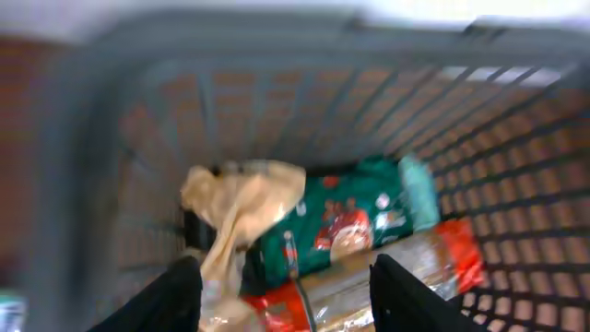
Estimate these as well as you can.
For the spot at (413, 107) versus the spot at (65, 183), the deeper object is the spot at (413, 107).
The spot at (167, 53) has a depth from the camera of 161 mm.
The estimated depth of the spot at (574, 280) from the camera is 293 mm.
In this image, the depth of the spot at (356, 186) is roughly 342 mm.
